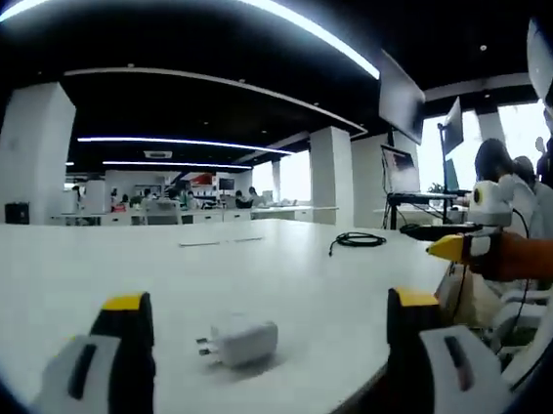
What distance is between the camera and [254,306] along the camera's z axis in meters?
0.241

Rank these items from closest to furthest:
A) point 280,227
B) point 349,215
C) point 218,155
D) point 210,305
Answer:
1. point 210,305
2. point 280,227
3. point 349,215
4. point 218,155

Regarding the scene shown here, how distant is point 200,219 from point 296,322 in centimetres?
255.6

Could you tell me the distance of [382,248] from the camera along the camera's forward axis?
49.4cm

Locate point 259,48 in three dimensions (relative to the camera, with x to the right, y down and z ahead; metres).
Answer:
(-0.200, -2.059, 2.088)

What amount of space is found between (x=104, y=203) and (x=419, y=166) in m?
5.578

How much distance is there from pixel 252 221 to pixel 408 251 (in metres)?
1.051

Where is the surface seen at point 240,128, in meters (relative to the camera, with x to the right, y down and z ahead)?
(-0.849, -1.885, 4.642)

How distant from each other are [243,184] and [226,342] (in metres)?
6.352

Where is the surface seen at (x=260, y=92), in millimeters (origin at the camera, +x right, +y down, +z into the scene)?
(-255, -1910, 3049)

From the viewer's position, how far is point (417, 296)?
0.255 feet

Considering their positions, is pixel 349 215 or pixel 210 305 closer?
pixel 210 305

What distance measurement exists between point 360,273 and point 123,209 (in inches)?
131.07

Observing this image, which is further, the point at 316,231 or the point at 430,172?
the point at 430,172

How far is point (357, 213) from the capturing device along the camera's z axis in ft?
16.688

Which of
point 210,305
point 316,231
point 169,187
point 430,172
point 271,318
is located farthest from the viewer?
point 169,187

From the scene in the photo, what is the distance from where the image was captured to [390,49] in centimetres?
181.9

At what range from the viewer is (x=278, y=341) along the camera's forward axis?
166 millimetres

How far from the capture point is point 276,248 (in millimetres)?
576

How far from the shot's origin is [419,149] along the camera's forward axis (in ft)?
11.830

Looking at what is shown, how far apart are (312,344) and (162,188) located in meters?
6.594

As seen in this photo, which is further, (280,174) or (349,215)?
(280,174)

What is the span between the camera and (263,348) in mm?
135
